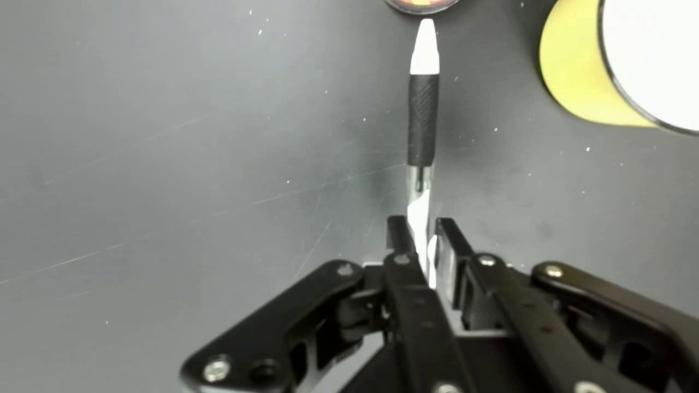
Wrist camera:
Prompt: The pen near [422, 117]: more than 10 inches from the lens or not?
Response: Nope.

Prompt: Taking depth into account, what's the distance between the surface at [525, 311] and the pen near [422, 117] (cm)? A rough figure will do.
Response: About 9 centimetres.

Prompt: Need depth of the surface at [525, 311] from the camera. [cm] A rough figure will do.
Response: About 9 centimetres.

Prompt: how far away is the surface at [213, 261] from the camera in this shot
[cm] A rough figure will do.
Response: About 29 centimetres.

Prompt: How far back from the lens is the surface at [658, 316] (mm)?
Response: About 99 millimetres.

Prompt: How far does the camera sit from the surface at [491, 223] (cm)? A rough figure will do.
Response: About 26 centimetres.

